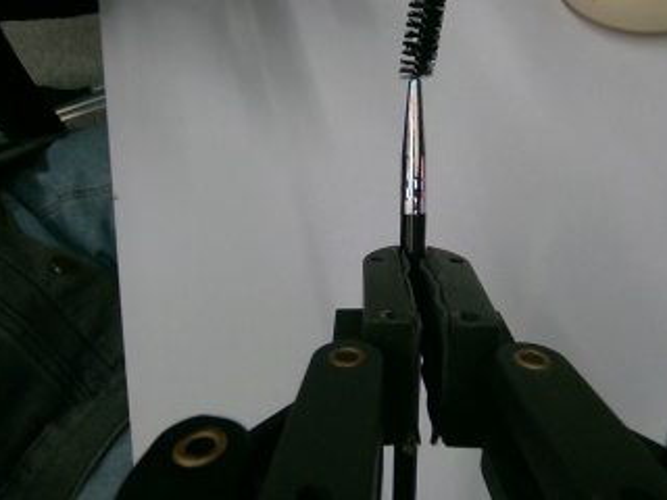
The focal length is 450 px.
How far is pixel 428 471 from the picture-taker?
169mm

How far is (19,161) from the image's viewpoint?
41.3cm

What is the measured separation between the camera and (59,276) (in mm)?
336

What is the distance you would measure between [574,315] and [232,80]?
0.752ft

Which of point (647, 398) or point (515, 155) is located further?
point (515, 155)

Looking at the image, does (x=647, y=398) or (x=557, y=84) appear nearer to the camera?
(x=647, y=398)

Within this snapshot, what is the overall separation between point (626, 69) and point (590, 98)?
0.089ft

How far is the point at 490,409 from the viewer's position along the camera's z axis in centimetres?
7.0

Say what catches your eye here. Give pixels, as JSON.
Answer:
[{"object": "thin brush", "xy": [411, 157]}]

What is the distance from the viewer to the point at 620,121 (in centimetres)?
21.2

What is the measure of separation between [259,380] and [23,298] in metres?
0.213

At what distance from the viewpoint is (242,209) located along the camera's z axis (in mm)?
237

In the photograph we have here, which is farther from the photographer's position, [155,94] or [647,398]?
[155,94]

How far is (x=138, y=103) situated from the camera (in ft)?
0.942

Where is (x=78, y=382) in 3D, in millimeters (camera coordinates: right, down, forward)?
(-172, 90, 318)

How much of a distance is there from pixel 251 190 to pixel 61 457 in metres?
0.213

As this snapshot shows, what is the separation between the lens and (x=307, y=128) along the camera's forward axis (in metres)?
0.251

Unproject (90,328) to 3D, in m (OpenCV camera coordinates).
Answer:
(-0.171, 0.055, 0.333)
